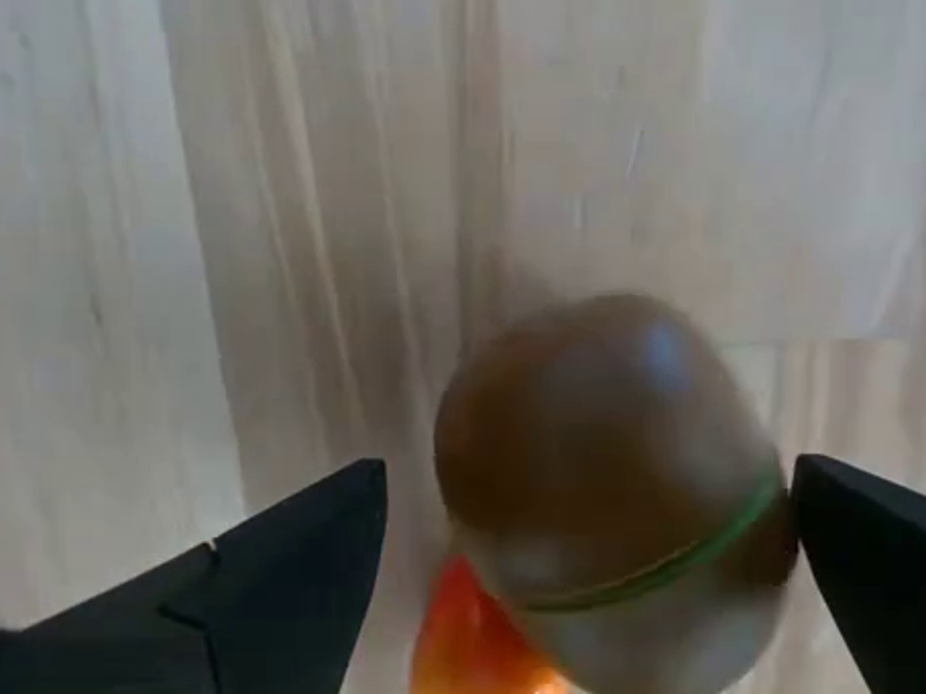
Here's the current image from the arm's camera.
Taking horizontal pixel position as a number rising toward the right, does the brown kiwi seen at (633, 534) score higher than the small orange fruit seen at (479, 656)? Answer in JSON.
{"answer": "yes"}
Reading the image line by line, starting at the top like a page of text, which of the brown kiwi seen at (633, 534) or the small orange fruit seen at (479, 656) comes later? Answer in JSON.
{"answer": "the small orange fruit"}
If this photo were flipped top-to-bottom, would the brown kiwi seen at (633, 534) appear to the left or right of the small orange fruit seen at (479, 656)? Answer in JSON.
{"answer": "right"}
